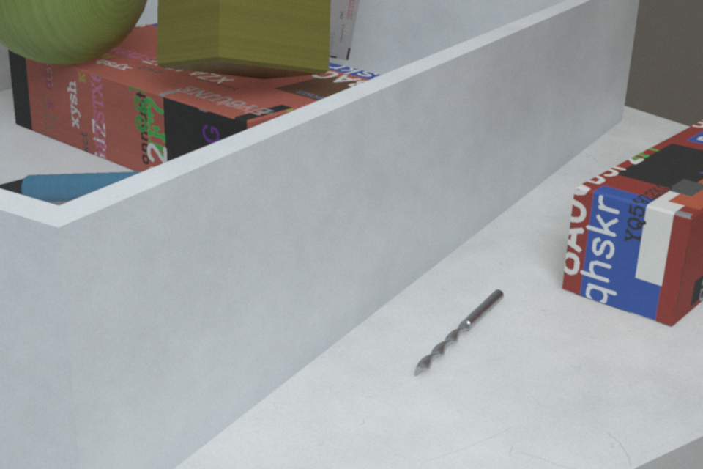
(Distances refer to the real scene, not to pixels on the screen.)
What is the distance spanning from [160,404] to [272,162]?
6.6 cm

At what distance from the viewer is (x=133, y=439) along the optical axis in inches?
9.19

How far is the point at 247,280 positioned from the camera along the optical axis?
0.26m

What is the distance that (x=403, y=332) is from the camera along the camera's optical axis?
319 millimetres

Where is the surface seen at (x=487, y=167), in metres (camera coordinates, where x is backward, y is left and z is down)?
(-0.388, -0.052, -0.026)

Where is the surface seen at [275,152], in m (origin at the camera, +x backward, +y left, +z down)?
(-0.258, 0.019, -0.021)

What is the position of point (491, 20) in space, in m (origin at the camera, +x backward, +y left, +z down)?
(-0.556, -0.077, -0.117)

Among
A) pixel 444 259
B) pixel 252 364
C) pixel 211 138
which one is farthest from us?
pixel 211 138

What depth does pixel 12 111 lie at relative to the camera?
0.52 metres

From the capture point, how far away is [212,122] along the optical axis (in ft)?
1.29

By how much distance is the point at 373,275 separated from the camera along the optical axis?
0.32 meters

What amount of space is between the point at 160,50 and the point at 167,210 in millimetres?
190

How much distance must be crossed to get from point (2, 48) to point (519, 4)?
10.93 inches

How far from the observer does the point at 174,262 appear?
0.760 ft

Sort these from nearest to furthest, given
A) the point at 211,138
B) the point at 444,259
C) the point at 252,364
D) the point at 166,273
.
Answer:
1. the point at 166,273
2. the point at 252,364
3. the point at 444,259
4. the point at 211,138

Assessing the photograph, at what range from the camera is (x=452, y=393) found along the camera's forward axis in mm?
286

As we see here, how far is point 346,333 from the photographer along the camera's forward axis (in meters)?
0.32

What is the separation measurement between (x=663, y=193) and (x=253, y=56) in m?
0.16

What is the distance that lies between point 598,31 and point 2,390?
13.33 inches

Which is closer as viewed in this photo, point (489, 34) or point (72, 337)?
point (72, 337)

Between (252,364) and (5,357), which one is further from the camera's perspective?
(252,364)

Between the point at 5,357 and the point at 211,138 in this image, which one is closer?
the point at 5,357
